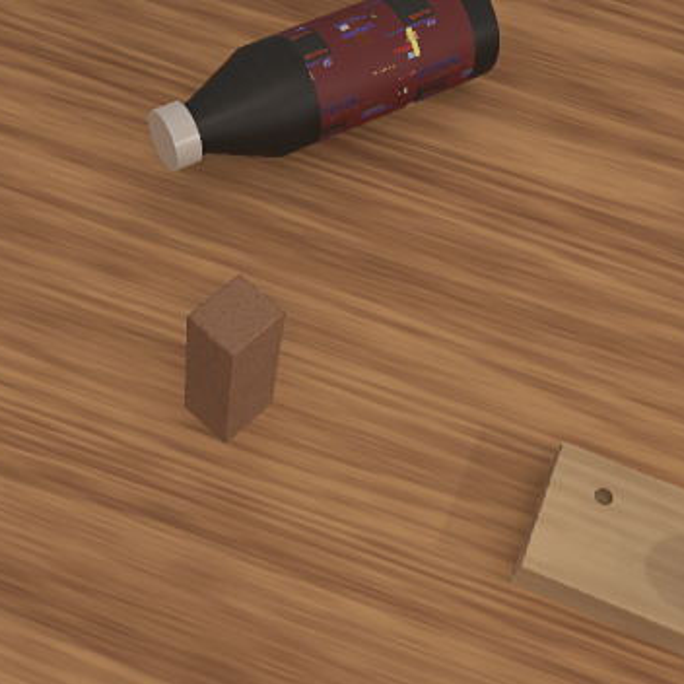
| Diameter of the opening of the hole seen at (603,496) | 0.8 cm |
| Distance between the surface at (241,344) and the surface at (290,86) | 15.9 cm |
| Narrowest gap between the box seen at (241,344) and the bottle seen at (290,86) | 9.7 cm |
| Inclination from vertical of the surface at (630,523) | 90 degrees |
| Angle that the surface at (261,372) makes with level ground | 90 degrees |
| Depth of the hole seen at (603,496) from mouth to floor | 0.5 cm |
